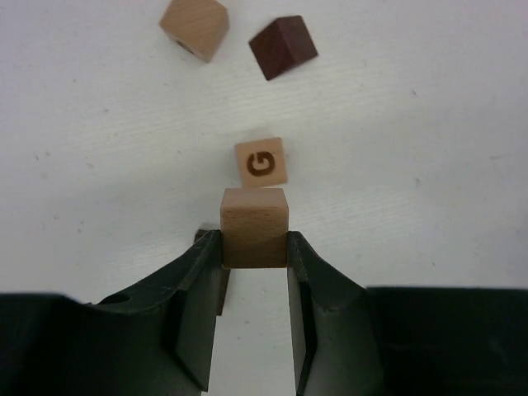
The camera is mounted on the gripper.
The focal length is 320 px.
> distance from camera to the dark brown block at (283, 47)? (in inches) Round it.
approximately 8 inches
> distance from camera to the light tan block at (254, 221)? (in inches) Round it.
approximately 6 inches
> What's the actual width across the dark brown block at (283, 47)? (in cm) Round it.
approximately 4 centimetres
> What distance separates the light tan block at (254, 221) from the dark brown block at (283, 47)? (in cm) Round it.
approximately 13 centimetres
